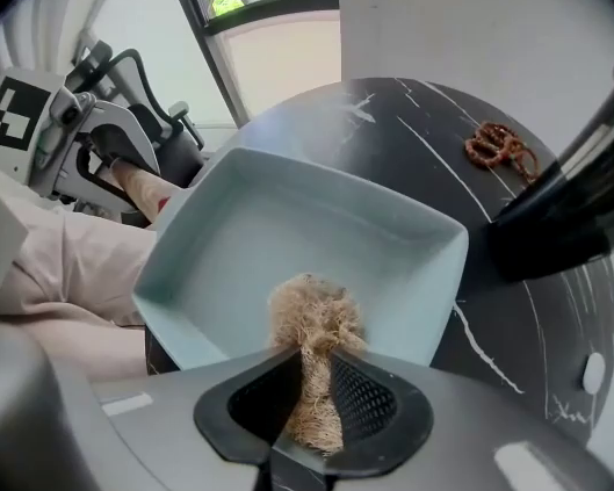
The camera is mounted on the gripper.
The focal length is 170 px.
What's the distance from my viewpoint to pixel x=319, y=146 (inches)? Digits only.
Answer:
7.2
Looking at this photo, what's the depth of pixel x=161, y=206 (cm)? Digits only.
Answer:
13.1
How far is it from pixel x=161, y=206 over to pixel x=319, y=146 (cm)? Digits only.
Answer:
16.7
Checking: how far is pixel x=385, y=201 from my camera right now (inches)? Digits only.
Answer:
4.7
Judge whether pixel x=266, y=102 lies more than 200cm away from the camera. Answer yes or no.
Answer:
no
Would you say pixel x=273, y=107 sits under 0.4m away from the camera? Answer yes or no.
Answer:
yes
